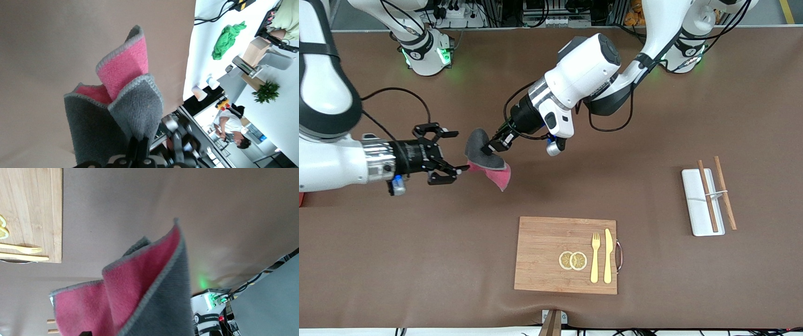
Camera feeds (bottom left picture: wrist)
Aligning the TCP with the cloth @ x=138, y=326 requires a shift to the left.
